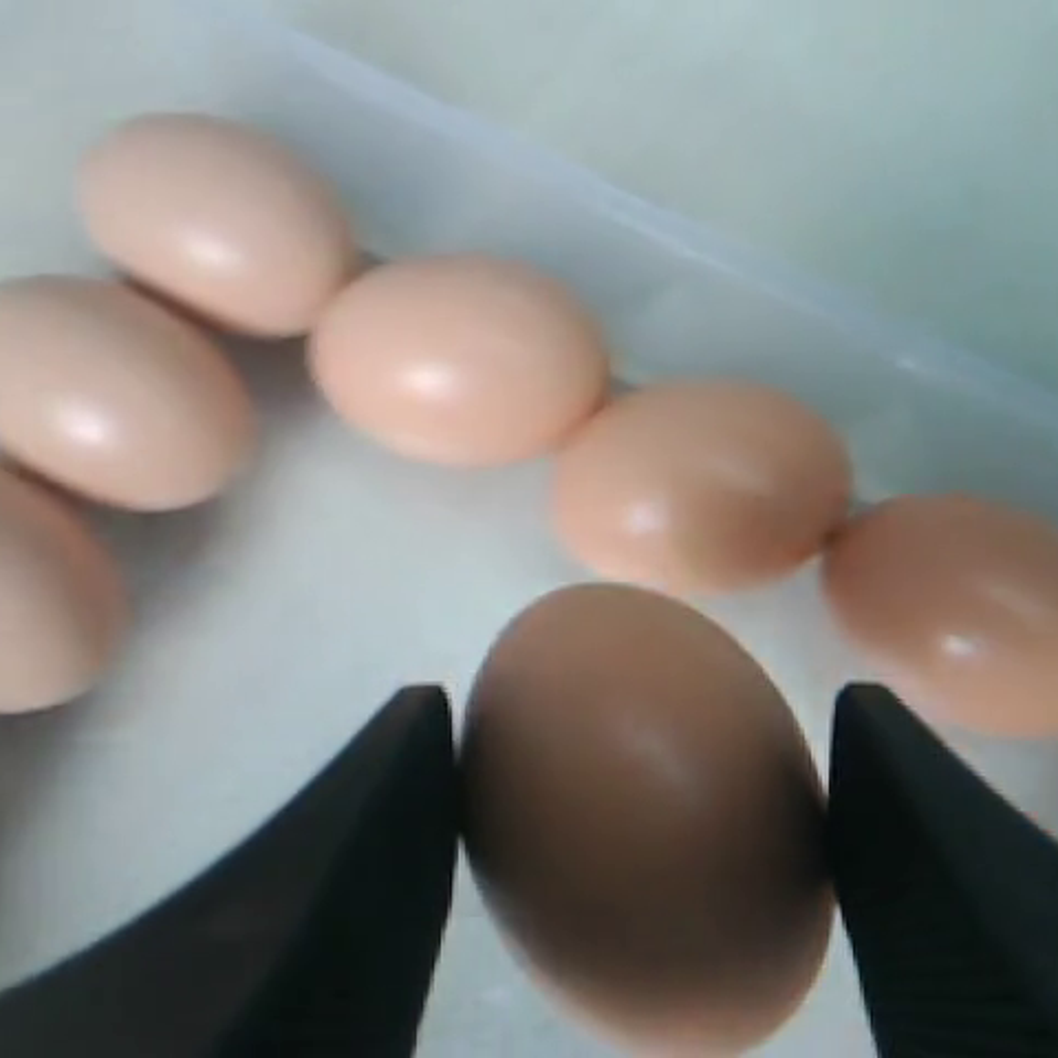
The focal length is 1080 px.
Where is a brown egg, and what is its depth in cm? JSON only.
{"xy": [1001, 629], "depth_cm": 19.1}
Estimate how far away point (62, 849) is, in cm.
21.4
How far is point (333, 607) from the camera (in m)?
0.229
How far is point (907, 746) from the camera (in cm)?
10.0
